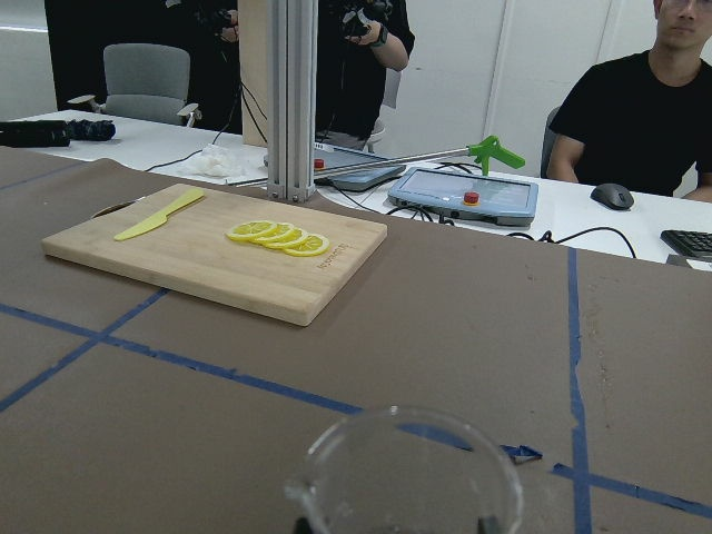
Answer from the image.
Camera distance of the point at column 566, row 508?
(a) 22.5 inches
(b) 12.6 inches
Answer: b
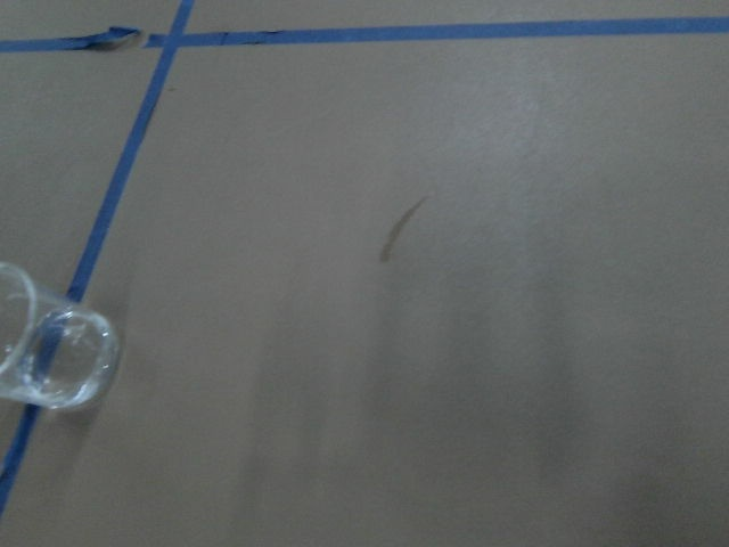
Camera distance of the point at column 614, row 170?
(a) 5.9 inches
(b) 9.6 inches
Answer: b
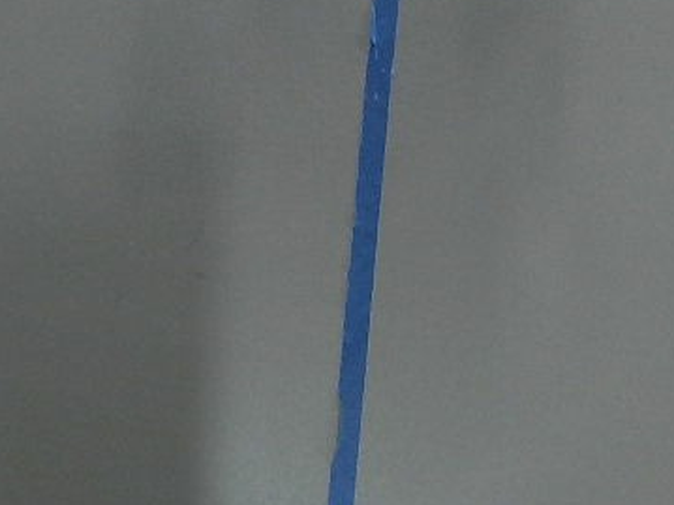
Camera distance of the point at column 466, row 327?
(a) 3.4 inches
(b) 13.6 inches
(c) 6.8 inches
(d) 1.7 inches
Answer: b
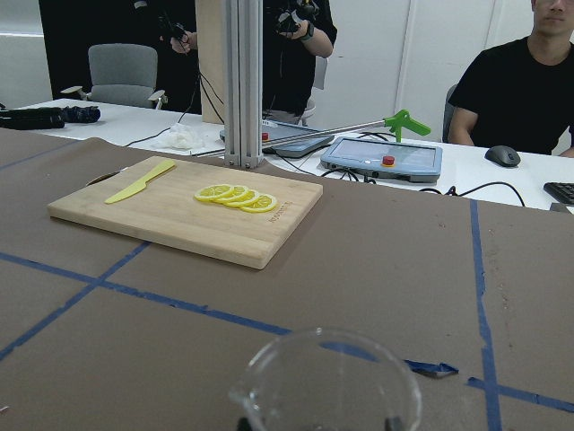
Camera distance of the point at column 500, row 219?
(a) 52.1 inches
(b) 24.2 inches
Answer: b
